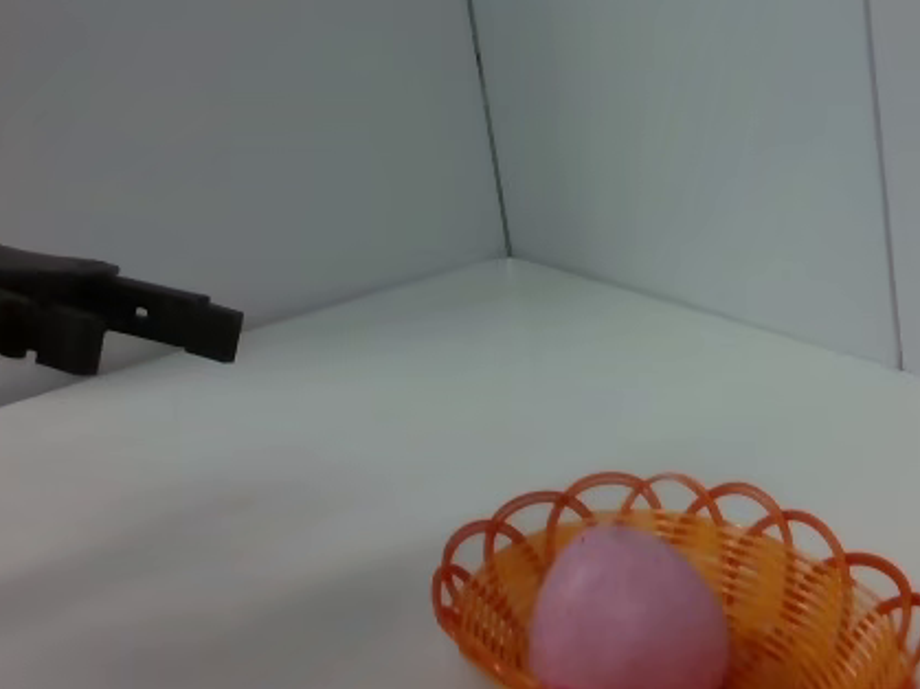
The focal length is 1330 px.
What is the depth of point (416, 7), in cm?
96.2
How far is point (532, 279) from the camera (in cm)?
94.7
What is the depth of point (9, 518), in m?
0.677
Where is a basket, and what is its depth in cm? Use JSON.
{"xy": [842, 615], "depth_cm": 42.8}
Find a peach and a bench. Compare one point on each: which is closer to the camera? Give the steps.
Peach: at (626, 611), depth ≈ 40.3 cm
Bench: at (361, 464), depth ≈ 67.5 cm
Compare the depths: 40.3 < 67.5
Answer: peach
